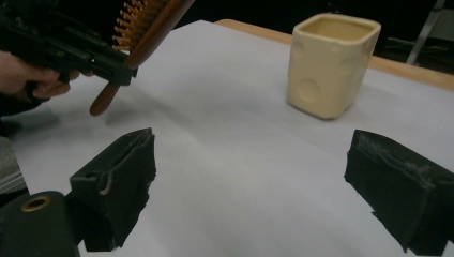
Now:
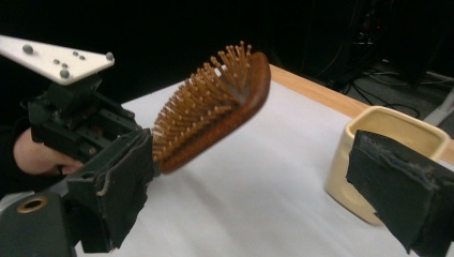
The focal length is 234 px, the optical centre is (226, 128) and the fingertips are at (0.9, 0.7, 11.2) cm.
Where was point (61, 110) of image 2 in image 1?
[24, 16]
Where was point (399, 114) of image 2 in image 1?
[342, 18]
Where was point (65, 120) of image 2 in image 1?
[30, 26]
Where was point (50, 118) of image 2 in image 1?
[14, 24]
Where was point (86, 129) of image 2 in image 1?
[52, 38]
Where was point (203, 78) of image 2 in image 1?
out of view
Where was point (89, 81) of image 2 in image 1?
out of view
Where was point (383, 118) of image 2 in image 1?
[329, 24]
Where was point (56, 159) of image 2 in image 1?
[25, 73]
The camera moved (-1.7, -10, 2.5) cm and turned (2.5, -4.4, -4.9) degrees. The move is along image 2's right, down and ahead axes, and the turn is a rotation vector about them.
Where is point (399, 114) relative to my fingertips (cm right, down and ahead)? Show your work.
Match in image 1: (342, 18)
Lens distortion: small
With the camera's turn undone = (342, 18) rotated by (-2.5, 4.4, 4.9) degrees = (372, 37)
Shift in y = 37 − 114 = -77 px
Pixels from centre = 37 − 128 = -91 px
Depth = (focal length × move down − pixels from centre × move ahead) / shift = (234 × (-10) − (-91) × 2.5) / (-77) = (-2340 − (-227.5)) / (-77) = -2112.5 / (-77) = 27.4 cm
Right of the camera ≈ 20.5 cm
Down from the camera ≈ -1.7 cm
Offset = (right, down, depth) − fingertips = (20.5, -1.7, 27.4) − (0.9, 0.7, 11.2) = (19.6, -2.4, 16.2) cm
If I closed now, would that point be between the fingertips? no
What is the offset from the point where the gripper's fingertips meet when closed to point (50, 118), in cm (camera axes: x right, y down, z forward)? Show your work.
Match in image 1: (14, 24)
Lens distortion: small
With the camera's turn undone = (14, 24) rotated by (-2.5, 4.4, 4.9) degrees = (56, 26)
Shift in y = 26 − 118 = -92 px
Pixels from centre = 26 − 128 = -102 px
Depth = (focal length × move down − pixels from centre × move ahead) / shift = (234 × (-10) − (-102) × 2.5) / (-92) = (-2340 − (-255)) / (-92) = -2085 / (-92) = 22.7 cm
Right of the camera ≈ -17.3 cm
Down from the camera ≈ -1.0 cm
Offset = (right, down, depth) − fingertips = (-17.3, -1.0, 22.7) − (0.9, 0.7, 11.2) = (-18.2, -1.7, 11.5) cm
If I closed now, would that point be between the fingertips? no
